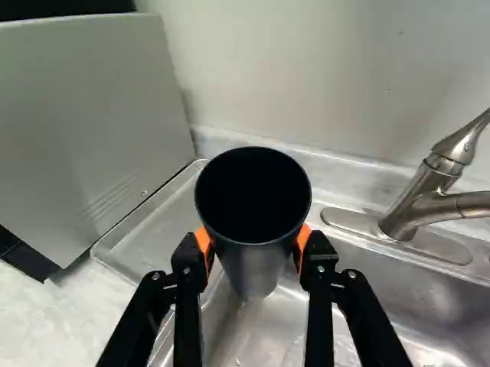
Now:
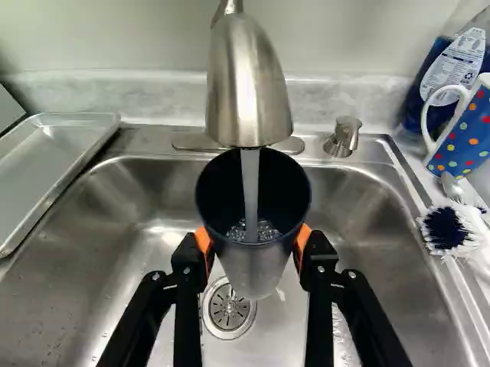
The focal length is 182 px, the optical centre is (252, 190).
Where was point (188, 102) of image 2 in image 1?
[339, 180]
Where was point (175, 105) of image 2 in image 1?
[325, 179]
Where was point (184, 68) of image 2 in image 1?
[347, 152]
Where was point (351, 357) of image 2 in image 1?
out of view
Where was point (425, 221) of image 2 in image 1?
out of view
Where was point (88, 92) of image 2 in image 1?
hidden
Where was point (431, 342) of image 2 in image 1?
out of view
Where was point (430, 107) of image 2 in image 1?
out of view
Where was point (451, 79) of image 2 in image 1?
out of view
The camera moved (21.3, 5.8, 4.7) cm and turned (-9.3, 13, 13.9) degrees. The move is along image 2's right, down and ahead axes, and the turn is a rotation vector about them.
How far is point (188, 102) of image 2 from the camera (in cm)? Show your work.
Same point in image 1: (339, 180)
Lens distortion: small
Corrected for the turn = (339, 180) rotated by (9.3, -13, -13.9) degrees = (287, 137)
Shift in x = 287 - 188 = 99 px
Pixels from centre = 287 - 252 = 35 px
Depth = (focal length · move right - pixels from centre · move ahead) / shift = (182 · 21.3 - 35 · 4.7) / 99 = (3876.6 - 164.5) / 99 = 3712.1 / 99 = 37.5 cm
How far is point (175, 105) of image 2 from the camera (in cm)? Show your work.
Same point in image 1: (325, 179)
Lens distortion: small
Corrected for the turn = (325, 179) rotated by (9.3, -13, -13.9) degrees = (274, 139)
Shift in x = 274 - 175 = 99 px
Pixels from centre = 274 - 252 = 22 px
Depth = (focal length · move right - pixels from centre · move ahead) / shift = (182 · 21.3 - 22 · 4.7) / 99 = (3876.6 - 103.4) / 99 = 3773.2 / 99 = 38.1 cm
